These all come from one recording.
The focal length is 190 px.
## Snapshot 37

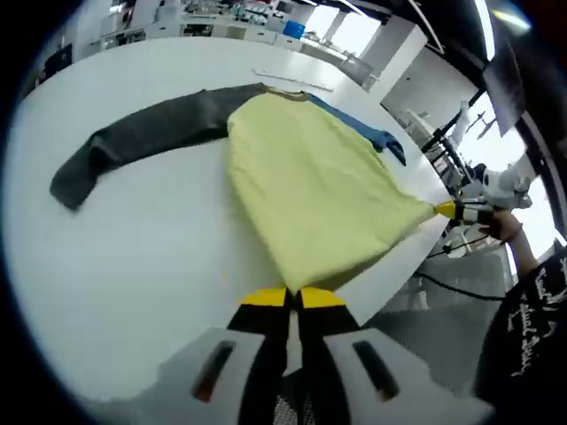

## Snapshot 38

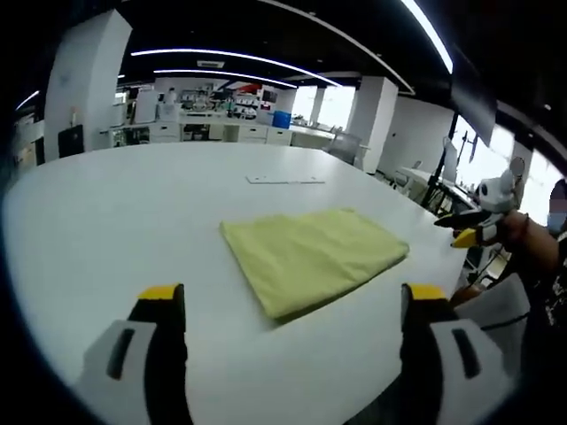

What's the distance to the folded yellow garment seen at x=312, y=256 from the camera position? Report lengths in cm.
32.2 centimetres
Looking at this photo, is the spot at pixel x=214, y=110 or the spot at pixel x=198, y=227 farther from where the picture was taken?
The spot at pixel x=214, y=110
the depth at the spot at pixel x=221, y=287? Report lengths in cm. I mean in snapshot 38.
23.0 centimetres
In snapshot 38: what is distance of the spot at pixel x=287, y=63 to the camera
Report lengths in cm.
396.8 centimetres
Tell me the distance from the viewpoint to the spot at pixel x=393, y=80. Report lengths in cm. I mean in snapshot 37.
319.6 centimetres
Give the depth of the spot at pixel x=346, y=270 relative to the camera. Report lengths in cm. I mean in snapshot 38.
30.7 centimetres
